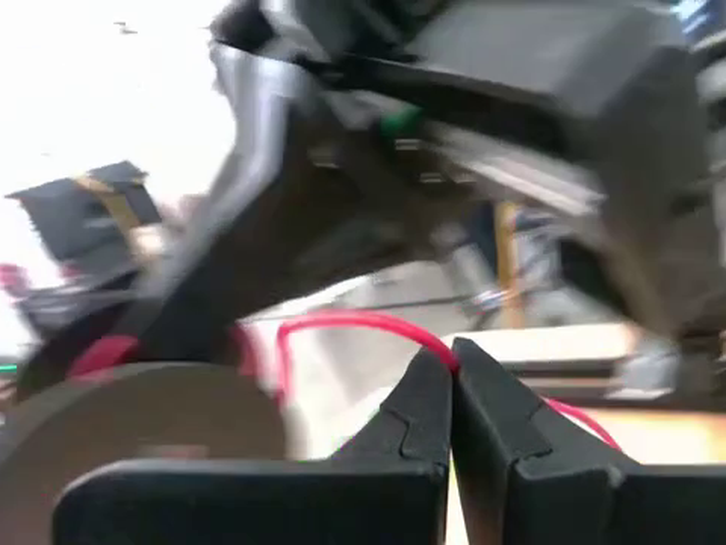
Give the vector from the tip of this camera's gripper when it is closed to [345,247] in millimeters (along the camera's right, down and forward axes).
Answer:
(-24, -26, 17)

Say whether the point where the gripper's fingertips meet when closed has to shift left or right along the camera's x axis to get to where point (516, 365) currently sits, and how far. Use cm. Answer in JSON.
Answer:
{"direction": "right", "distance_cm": 18.1}

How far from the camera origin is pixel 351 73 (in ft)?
0.384

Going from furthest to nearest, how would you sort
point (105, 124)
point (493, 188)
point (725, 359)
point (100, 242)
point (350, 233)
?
point (105, 124) → point (100, 242) → point (725, 359) → point (350, 233) → point (493, 188)

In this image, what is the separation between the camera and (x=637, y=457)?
0.426 metres

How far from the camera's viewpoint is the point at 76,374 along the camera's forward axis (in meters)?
0.124

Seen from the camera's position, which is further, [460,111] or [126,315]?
[126,315]

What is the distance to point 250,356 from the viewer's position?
0.134 meters

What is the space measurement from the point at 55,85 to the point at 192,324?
3.926 metres

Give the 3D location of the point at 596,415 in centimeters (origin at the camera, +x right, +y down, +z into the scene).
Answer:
(24.9, 15.3, 49.9)

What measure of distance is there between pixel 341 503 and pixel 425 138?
0.277 ft

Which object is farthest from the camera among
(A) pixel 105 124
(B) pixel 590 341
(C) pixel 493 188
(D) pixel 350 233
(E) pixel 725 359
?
(A) pixel 105 124

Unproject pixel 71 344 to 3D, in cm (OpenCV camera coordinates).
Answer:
(-7.1, 1.8, 12.5)

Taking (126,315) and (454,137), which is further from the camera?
(126,315)

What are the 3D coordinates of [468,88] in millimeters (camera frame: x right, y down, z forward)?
(20, -34, 90)

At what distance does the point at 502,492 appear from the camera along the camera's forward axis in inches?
2.57

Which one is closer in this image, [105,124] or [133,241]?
[133,241]

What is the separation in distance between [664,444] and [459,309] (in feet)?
8.040

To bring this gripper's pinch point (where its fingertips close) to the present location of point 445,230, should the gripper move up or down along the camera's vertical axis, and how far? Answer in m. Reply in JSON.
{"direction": "up", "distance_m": 0.031}

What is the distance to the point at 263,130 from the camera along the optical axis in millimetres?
107

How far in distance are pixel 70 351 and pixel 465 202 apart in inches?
4.04

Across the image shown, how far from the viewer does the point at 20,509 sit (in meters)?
0.098

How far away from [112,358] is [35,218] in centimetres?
264.2

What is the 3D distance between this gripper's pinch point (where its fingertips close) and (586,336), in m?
0.604

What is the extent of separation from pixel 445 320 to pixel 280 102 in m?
2.756

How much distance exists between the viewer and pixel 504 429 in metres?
0.066

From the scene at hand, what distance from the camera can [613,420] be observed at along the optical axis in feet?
1.578
